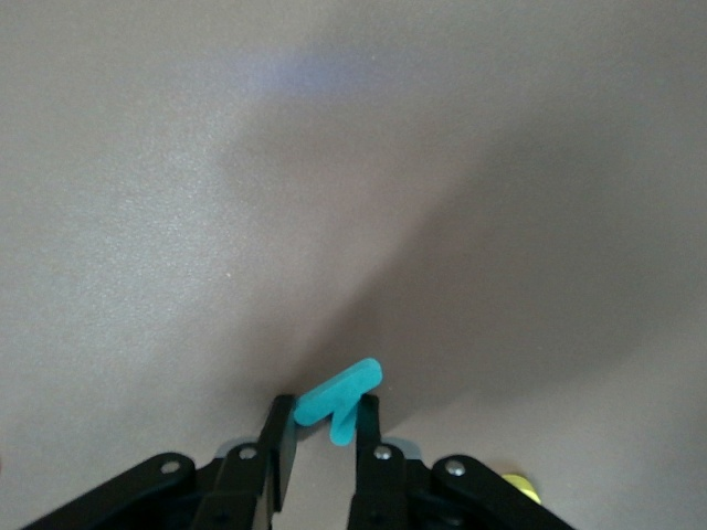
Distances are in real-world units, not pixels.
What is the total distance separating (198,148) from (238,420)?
9.8 cm

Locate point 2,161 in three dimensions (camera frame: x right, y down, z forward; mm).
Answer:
(-114, -34, 137)

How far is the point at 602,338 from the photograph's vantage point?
0.518 feet

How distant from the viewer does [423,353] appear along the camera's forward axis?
0.16 meters

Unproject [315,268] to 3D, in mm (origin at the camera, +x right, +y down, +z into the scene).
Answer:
(-14, 1, 148)

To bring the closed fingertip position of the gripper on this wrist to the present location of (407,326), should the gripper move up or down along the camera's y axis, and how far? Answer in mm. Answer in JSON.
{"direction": "up", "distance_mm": 38}

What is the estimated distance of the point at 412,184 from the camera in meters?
0.14

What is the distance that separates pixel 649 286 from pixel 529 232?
0.05 meters

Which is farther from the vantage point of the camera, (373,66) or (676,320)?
(676,320)

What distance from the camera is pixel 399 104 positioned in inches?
5.45

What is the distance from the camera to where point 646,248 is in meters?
0.15

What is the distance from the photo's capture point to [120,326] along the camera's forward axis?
0.15 meters

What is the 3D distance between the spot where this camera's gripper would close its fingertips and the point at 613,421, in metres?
0.11

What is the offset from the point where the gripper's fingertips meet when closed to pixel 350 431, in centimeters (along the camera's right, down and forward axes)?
(0.9, 0.1, -0.6)

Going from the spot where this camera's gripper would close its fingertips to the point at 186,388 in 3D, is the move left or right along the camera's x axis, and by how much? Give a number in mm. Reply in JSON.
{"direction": "left", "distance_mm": 51}

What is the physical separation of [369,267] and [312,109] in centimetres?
5.6

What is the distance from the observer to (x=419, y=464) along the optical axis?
12.1 cm

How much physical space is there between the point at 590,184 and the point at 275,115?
109mm

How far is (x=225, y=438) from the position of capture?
0.16m

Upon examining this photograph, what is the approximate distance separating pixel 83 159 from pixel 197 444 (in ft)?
0.35

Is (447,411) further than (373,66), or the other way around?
(447,411)

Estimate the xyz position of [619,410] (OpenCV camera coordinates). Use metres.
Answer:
(0.102, 0.056, 0.164)

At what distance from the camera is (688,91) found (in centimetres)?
14.1

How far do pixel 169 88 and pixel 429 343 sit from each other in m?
0.12
